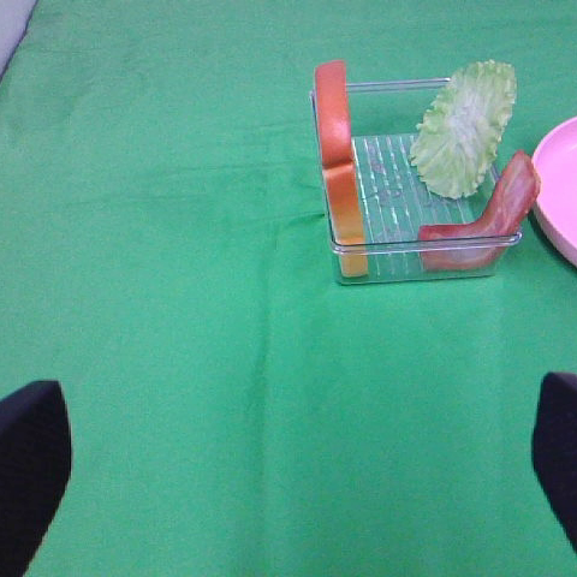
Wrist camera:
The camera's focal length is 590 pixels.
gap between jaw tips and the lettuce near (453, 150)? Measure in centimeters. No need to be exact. 42
